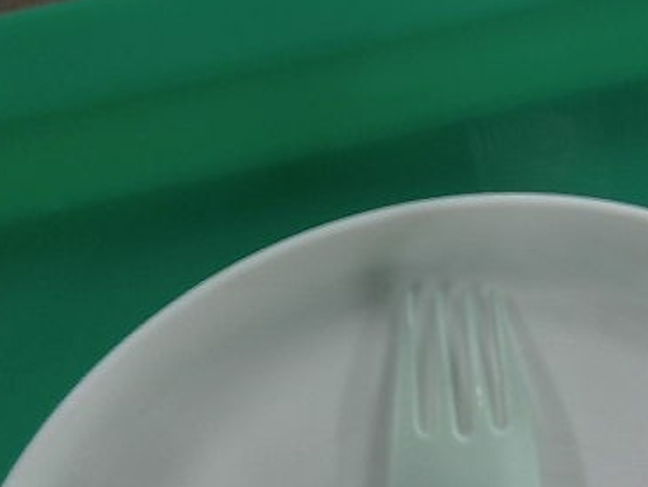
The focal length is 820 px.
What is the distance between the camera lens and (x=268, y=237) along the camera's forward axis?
15.0cm

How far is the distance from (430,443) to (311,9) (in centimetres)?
7.2

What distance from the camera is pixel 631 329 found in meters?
0.141

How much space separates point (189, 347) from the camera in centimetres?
13.6

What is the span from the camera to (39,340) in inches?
5.96

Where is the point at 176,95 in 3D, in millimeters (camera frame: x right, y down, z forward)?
(-21, -21, 123)

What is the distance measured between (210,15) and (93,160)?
3.5cm

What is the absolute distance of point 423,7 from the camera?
119 millimetres

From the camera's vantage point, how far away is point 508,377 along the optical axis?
0.140 m

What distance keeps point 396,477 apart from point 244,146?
62 millimetres

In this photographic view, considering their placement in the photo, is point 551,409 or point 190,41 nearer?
point 190,41

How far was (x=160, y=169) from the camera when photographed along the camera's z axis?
5.73 inches

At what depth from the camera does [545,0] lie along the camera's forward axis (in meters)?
0.119

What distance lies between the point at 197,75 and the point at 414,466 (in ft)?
0.235

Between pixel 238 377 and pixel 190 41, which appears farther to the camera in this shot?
pixel 238 377

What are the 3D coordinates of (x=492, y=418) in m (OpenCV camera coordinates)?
(0.029, 0.030, 0.137)

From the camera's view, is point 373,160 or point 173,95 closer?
point 173,95

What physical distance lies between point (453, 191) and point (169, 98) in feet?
0.176

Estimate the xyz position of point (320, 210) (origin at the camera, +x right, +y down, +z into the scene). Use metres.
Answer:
(-0.001, -0.006, 0.150)

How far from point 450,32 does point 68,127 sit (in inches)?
2.27

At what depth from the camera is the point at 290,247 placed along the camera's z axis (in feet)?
0.437
